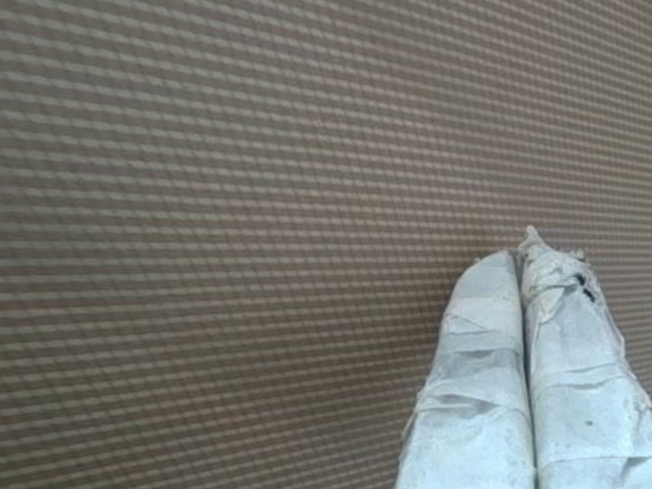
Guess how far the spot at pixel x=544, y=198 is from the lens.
16.6 centimeters
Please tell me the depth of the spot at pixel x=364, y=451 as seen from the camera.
15.1 centimeters
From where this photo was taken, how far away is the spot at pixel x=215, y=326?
12.6 centimeters
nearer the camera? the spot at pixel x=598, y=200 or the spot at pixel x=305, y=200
the spot at pixel x=305, y=200
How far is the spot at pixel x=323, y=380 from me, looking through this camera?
14.1 centimeters
